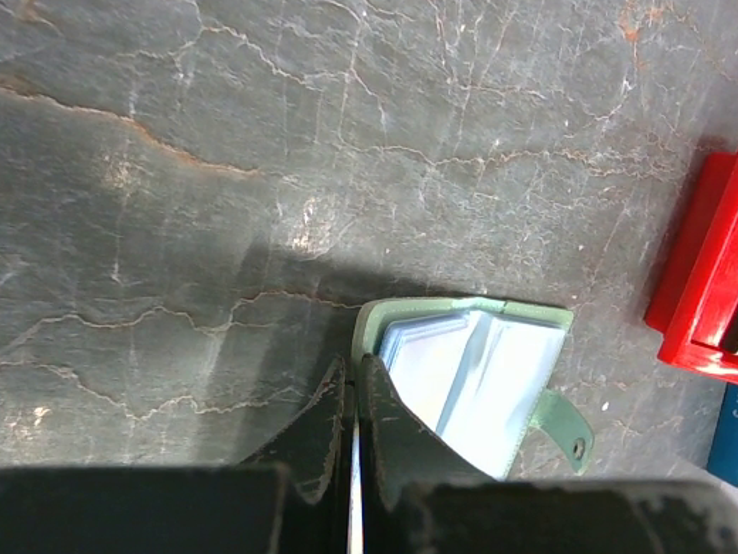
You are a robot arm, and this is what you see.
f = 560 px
Input: What depth does the camera see the spot at pixel column 672, row 402 at? Tell me briefly.
Output: I'd estimate 42.2 centimetres.
Input: What distance is the spot at pixel column 693, row 250 from the camera at? Tell me briefly.
Output: Looks like 29.9 centimetres.
Input: I'm trying to figure out if the spot at pixel column 535, row 47 or the spot at pixel column 496, row 533 is closer to the camera. Which? Tell me briefly.
Output: I'd say the spot at pixel column 496, row 533.
